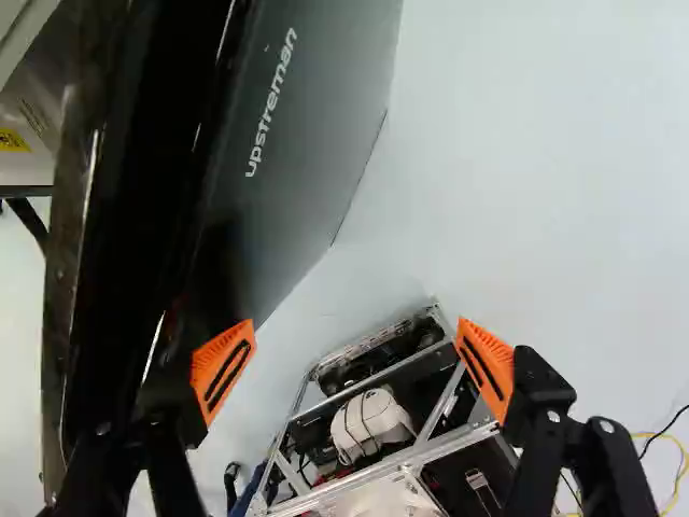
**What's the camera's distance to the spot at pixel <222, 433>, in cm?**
113.0cm

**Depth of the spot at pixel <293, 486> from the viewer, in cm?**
51.0cm

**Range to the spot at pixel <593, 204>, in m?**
0.800m

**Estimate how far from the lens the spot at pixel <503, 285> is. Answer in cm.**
87.9cm

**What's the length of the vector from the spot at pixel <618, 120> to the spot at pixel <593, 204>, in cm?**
24.7cm

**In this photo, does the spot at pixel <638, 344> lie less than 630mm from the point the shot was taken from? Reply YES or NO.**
NO

